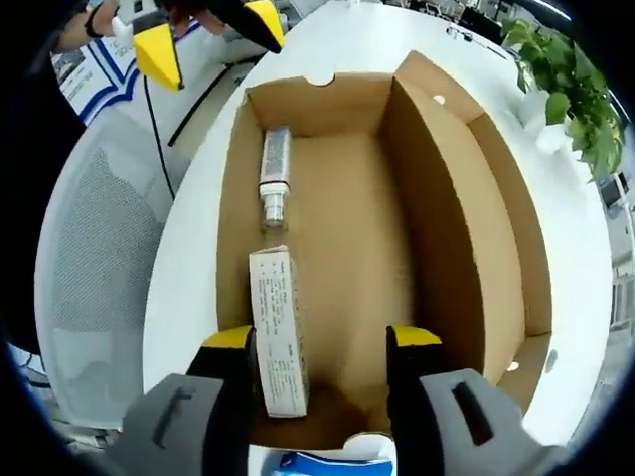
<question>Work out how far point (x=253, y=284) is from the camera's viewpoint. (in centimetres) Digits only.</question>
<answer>12.7</answer>
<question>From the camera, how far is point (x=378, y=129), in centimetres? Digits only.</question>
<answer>22.4</answer>
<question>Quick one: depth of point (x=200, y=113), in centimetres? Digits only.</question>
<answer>139.9</answer>
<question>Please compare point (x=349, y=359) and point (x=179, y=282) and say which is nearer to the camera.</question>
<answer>point (x=349, y=359)</answer>
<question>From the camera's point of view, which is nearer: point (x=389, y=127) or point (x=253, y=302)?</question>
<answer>point (x=253, y=302)</answer>
